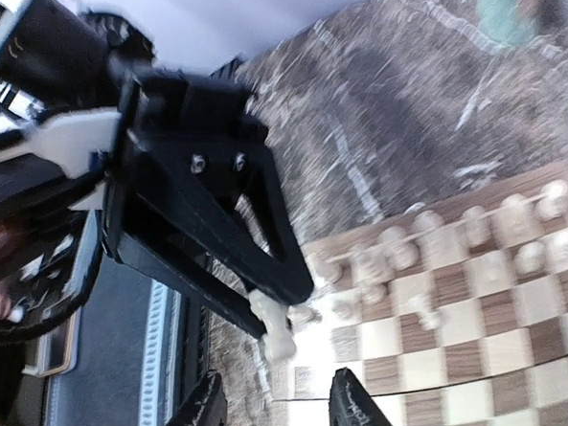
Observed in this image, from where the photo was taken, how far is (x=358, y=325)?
24.3cm

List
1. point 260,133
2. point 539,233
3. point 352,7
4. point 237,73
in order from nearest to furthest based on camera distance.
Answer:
1. point 260,133
2. point 539,233
3. point 352,7
4. point 237,73

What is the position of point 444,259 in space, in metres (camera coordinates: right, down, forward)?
(0.122, 0.035, 0.228)

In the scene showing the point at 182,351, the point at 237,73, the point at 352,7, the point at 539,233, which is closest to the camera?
the point at 539,233

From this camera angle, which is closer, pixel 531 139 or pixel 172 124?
pixel 172 124

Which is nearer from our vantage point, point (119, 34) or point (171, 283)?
point (171, 283)

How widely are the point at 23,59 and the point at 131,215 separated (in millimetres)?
100

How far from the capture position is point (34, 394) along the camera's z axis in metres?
0.56

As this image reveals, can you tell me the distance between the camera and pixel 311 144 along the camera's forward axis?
402 millimetres

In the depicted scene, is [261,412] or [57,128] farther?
[261,412]

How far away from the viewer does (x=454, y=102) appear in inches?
12.15

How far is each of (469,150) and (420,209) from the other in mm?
87

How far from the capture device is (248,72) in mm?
595

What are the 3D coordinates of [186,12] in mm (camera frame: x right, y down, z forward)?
(-198, -412, 569)

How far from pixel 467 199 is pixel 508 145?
0.08 meters

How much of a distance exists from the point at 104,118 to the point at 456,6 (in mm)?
486

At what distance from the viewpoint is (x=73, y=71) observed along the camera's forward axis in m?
0.14

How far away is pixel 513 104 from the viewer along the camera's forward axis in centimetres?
26.6

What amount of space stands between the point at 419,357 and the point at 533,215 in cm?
13.6

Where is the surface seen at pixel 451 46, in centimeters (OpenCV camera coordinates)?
(21.2, -21.0, 34.2)

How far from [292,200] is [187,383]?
0.25m

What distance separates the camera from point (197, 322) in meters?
0.37

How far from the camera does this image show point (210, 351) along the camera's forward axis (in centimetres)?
34.4
